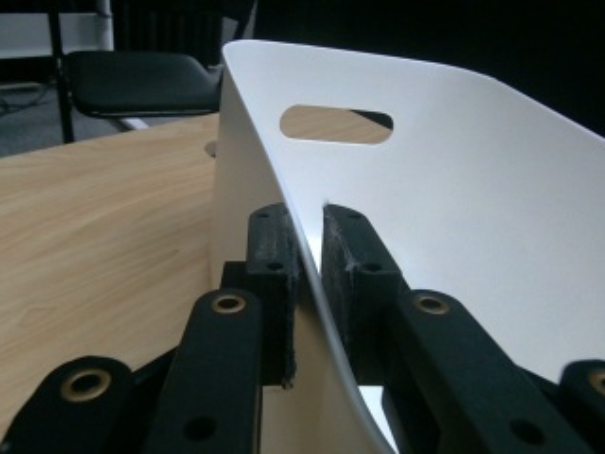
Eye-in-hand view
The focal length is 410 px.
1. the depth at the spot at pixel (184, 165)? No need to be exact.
40 centimeters.
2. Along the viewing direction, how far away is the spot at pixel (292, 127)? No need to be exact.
53 centimeters.
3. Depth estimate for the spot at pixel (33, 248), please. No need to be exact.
27 centimeters.
